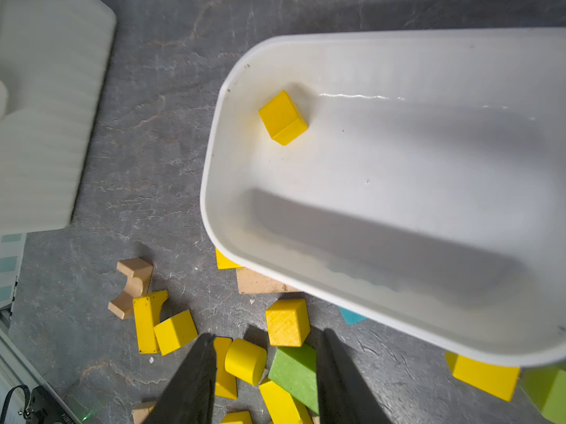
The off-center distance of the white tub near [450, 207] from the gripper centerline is 14.1cm right.
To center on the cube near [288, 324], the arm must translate right.
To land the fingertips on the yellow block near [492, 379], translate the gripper 14.5cm right, 8.0cm down and 4.2cm forward.
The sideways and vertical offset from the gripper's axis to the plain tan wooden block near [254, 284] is 1.0cm left and 9.1cm down.
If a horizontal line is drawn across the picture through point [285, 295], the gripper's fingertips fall below it.
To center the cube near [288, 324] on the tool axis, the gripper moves 2.0cm right and 9.9cm down.
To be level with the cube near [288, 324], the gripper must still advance 9.6cm.
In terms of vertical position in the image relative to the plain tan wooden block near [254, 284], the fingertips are further down.
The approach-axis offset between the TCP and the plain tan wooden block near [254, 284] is 13.4cm.
